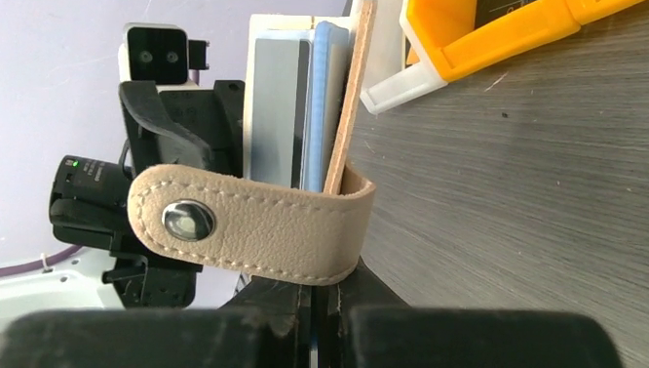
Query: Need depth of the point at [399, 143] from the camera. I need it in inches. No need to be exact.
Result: About 18 in
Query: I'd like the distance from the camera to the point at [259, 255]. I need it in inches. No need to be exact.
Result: About 3 in
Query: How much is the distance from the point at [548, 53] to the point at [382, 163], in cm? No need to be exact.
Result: About 21 cm
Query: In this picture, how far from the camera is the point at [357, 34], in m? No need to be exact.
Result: About 0.10 m
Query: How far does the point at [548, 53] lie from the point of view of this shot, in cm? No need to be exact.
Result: About 31 cm
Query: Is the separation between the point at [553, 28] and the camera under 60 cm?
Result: Yes
